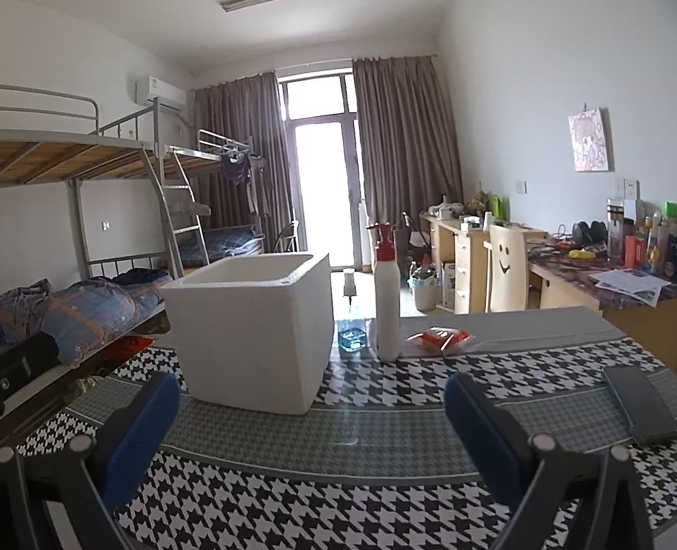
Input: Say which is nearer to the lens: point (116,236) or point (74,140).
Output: point (74,140)
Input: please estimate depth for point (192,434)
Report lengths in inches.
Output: 11.9 inches
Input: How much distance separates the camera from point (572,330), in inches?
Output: 18.2 inches
